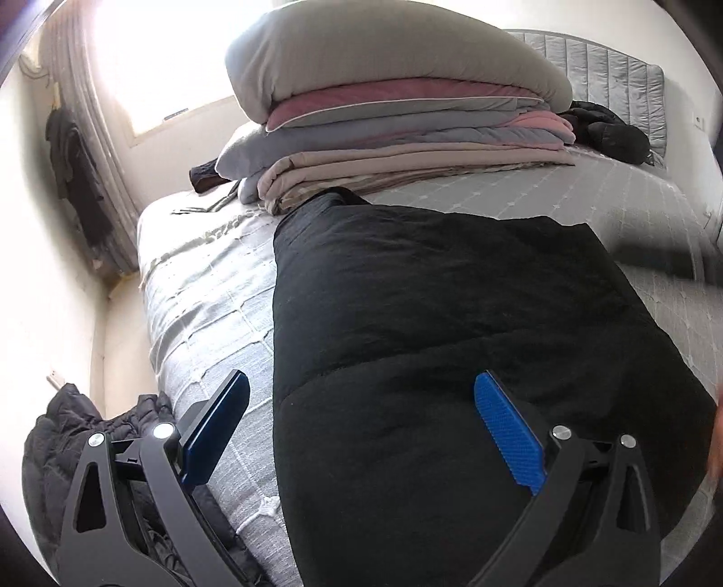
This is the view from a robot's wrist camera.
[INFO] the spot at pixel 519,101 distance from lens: 49cm
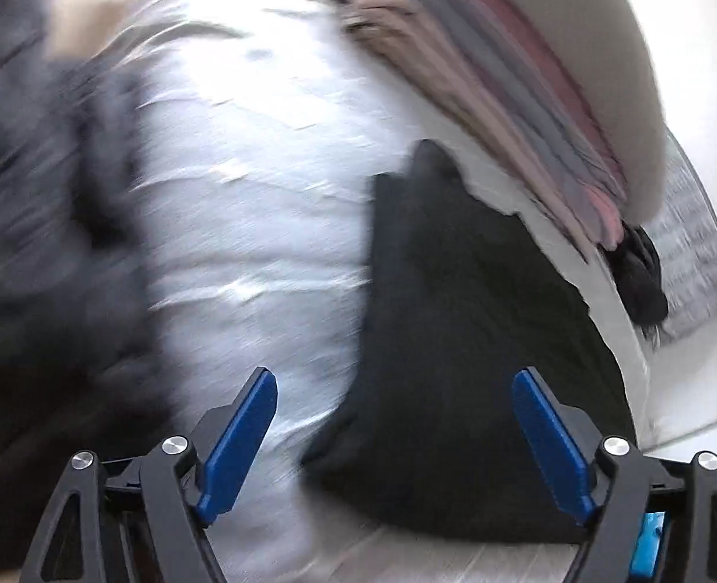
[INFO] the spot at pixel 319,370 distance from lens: 19cm
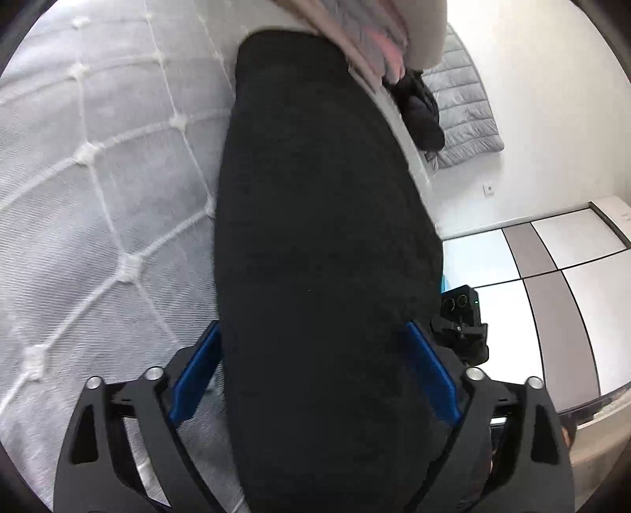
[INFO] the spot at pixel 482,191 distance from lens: 163cm
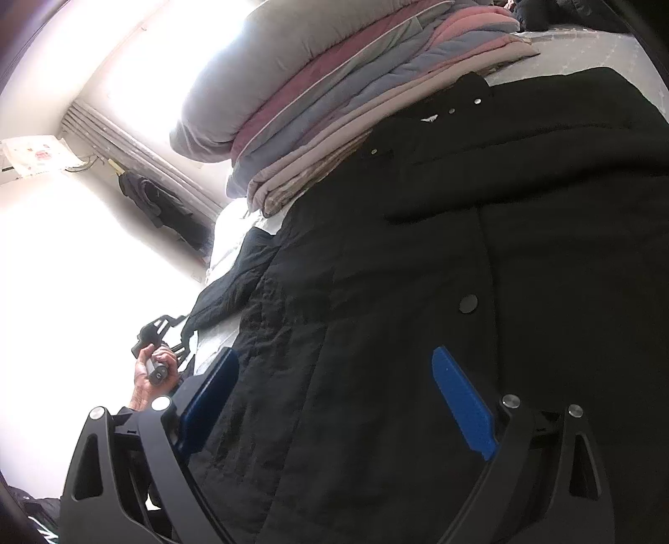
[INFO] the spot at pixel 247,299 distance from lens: 40cm
